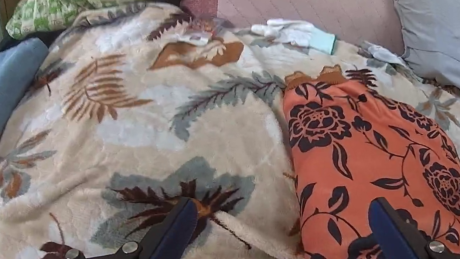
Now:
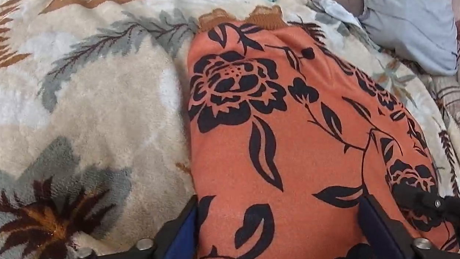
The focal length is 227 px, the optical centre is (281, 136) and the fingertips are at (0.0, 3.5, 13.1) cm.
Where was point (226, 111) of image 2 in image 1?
[317, 139]
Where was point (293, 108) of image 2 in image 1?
[355, 135]
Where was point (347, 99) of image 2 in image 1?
[391, 126]
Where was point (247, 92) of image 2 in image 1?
[327, 127]
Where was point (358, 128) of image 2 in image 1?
[399, 144]
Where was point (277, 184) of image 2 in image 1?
[349, 176]
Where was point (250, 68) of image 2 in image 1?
[327, 113]
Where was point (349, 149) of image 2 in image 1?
[393, 157]
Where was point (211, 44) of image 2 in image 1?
[298, 98]
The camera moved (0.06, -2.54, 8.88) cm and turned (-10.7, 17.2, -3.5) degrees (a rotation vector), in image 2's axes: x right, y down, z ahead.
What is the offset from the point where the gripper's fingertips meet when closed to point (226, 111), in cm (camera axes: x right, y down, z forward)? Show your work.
In image 1: (317, 139)
Lens distortion: too large to triangulate
Depth ≈ 12.1 cm
Right of the camera = (x − centre x) × depth / focal length = (226 − 281) × 12.1 / 227 = -2.9 cm
Down from the camera = (y − centre y) × depth / focal length = (111 − 136) × 12.1 / 227 = -1.3 cm
From the fingertips = (right, down, depth) − fingertips = (-2.9, -1.3, 12.1) − (0.0, 3.5, 13.1) = (-2.9, -4.8, -1.0) cm
Between the fingers? no
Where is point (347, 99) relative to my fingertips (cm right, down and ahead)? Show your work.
In image 1: (391, 126)
Lens distortion: too large to triangulate
Depth ≈ 17.3 cm
Right of the camera ≈ 5.3 cm
Down from the camera ≈ -3.0 cm
From the fingertips = (right, down, depth) − fingertips = (5.3, -3.0, 17.3) − (0.0, 3.5, 13.1) = (5.3, -6.5, 4.2) cm
Between the fingers? no
